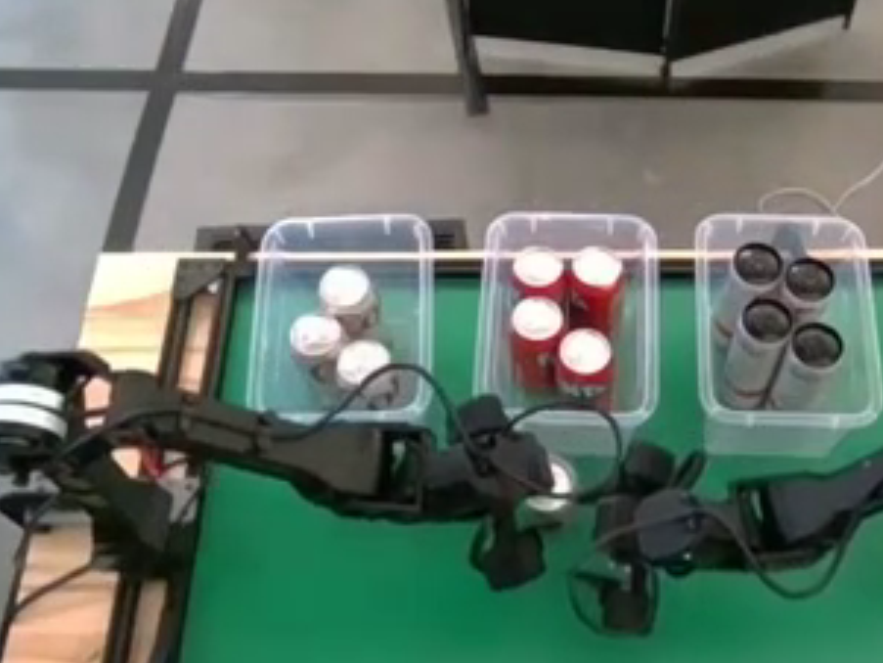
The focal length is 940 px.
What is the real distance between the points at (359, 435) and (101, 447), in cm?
19.4
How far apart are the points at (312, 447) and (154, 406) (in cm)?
12.5
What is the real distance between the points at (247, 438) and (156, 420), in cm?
6.9
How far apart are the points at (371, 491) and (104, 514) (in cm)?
28.2
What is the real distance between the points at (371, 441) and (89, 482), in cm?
23.9
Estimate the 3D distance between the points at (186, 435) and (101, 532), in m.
0.267
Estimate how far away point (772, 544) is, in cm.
80.3
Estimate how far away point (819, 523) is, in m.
0.776
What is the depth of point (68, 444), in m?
0.667
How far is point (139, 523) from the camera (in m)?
0.897
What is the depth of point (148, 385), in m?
0.684
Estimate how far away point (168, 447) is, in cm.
70.1
